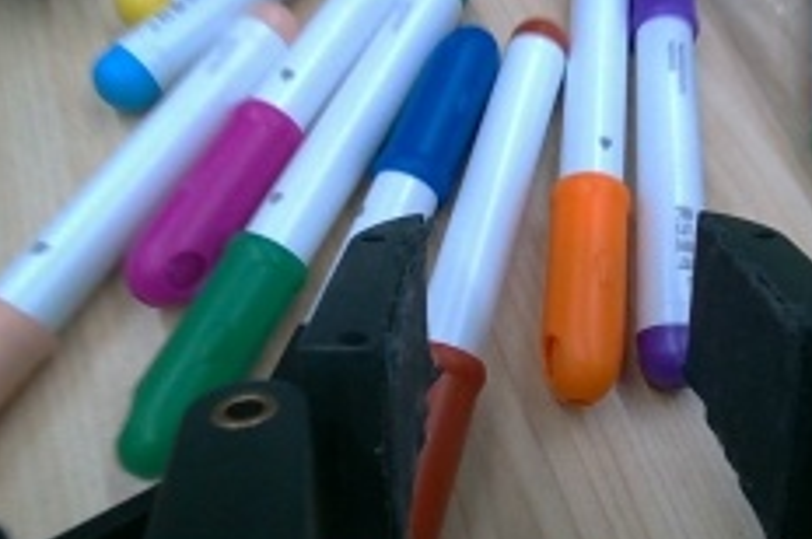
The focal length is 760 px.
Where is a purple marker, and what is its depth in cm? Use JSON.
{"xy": [663, 1], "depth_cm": 18.9}
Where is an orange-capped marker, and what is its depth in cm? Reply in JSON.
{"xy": [589, 194], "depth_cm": 16.0}
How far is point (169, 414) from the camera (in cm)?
13.3
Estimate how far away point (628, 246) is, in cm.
16.7
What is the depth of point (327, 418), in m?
0.072
